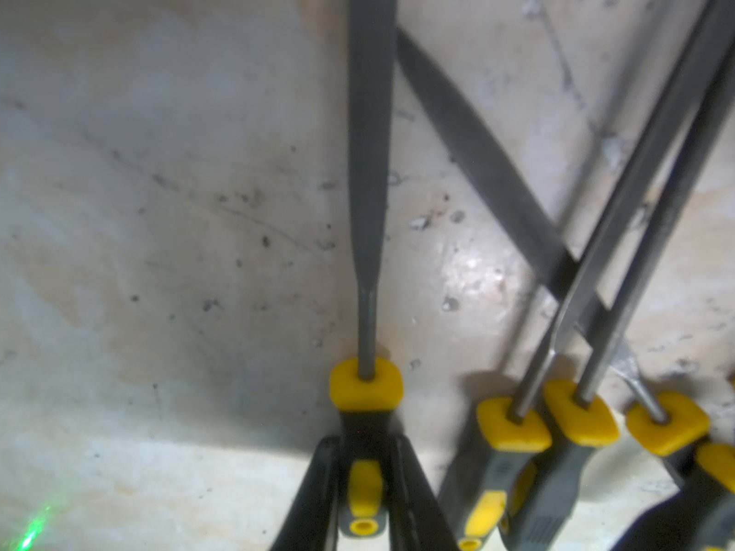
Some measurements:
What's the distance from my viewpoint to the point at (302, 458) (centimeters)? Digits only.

9.4

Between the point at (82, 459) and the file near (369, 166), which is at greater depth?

point at (82, 459)

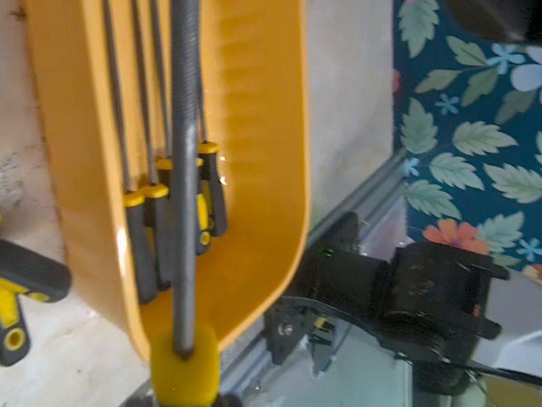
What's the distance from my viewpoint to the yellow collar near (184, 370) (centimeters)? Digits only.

8.2

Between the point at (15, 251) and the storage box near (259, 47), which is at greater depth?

storage box near (259, 47)

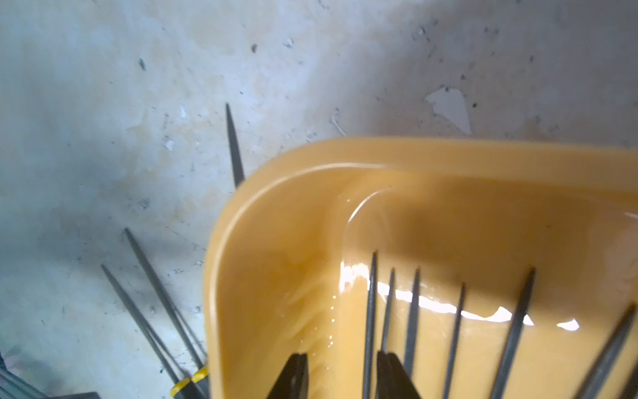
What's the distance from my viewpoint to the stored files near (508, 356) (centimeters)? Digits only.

10.9

